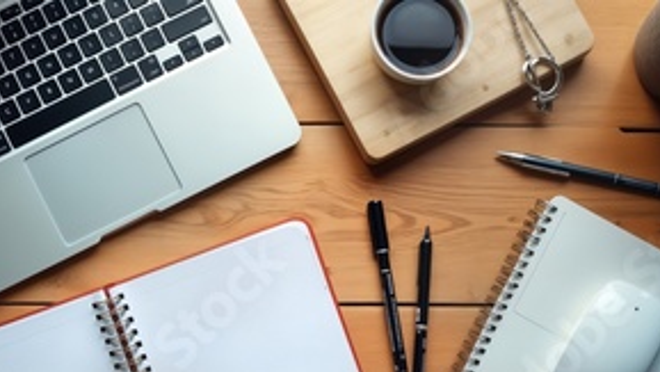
range the laptop key at pixel [60, 112] to the black pen at pixel [421, 336] - 328 mm
lens-to-pixel [615, 192] distance - 1211 mm
depth at the laptop key at pixel [60, 112] - 1175 mm
depth reading for the black pen at pixel [421, 336] - 1193 mm
measured depth of the spiral binding at pixel [501, 297] - 1196 mm
sensor-to-laptop trackpad distance - 1184 mm
